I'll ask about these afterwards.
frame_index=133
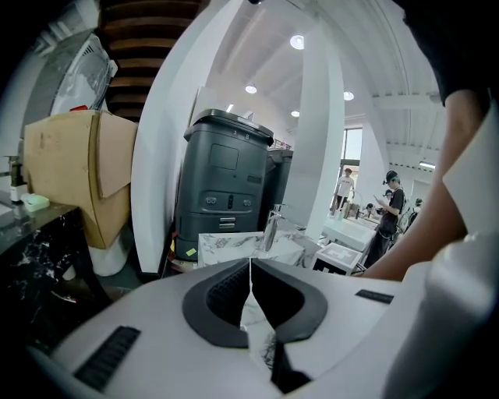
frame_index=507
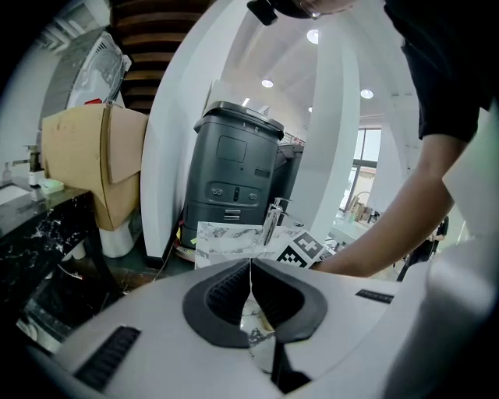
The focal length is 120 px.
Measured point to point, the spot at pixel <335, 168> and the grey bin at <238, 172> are 52.2 centimeters apart.
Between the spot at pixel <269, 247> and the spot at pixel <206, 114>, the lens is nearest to the spot at pixel <269, 247>.
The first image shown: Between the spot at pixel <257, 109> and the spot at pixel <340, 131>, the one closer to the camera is the spot at pixel <340, 131>.
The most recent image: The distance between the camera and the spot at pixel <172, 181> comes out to 71.2 centimeters.
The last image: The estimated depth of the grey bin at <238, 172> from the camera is 66.7 centimeters.
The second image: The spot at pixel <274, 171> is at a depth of 110.9 centimeters.
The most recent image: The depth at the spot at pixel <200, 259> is 21.8 centimeters.
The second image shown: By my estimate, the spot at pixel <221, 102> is 48.4 centimeters from the camera.
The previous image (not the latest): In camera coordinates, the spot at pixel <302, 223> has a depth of 62.9 centimeters.
